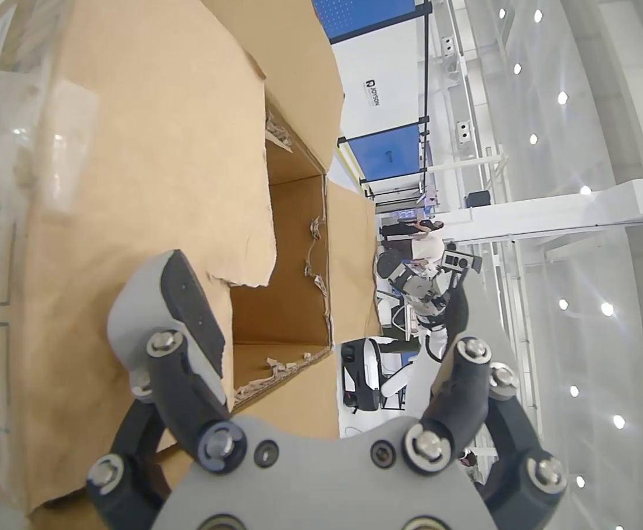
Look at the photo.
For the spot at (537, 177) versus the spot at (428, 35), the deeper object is the spot at (537, 177).
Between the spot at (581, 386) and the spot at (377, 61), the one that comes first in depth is the spot at (377, 61).
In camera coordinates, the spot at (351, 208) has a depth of 0.43 metres.
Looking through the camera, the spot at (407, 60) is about 2.21 metres away.
